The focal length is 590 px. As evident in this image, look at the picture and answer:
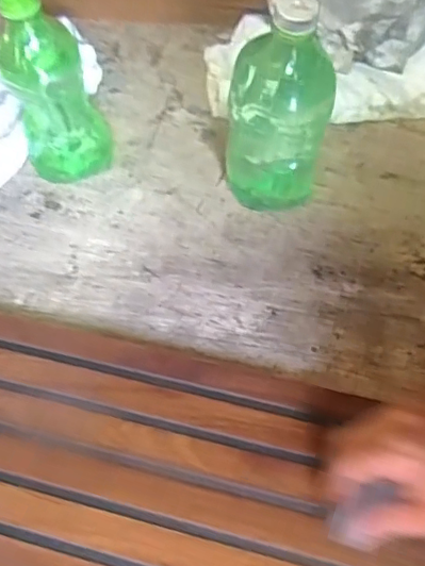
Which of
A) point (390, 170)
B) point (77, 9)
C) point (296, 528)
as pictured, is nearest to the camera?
point (296, 528)

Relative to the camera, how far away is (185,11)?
732 mm

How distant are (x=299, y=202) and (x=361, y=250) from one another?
0.074m

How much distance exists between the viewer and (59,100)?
510mm

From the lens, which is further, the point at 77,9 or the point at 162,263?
the point at 77,9

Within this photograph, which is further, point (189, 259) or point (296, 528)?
point (189, 259)

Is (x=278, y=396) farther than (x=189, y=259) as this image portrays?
No

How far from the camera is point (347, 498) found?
0.359m

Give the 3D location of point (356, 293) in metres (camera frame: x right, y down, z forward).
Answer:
(0.123, 0.009, 0.505)

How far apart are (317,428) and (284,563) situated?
93 millimetres

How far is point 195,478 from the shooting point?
0.406m

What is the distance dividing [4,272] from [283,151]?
0.883 feet

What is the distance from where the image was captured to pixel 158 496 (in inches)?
15.80

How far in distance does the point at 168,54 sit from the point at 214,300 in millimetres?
360

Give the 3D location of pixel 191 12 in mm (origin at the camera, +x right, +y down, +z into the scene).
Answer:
(-25, -329, 732)

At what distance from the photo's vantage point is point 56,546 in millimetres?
389

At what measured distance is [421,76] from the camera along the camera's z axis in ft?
2.143

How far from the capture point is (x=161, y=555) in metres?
0.380

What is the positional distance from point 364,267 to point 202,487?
23.9 cm

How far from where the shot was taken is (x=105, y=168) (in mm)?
614

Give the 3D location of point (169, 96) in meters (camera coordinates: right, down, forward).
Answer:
(-0.047, -0.209, 0.675)

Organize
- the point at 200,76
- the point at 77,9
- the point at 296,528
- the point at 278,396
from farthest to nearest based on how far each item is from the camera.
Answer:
the point at 77,9 → the point at 200,76 → the point at 278,396 → the point at 296,528

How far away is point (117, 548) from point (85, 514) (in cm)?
3.2
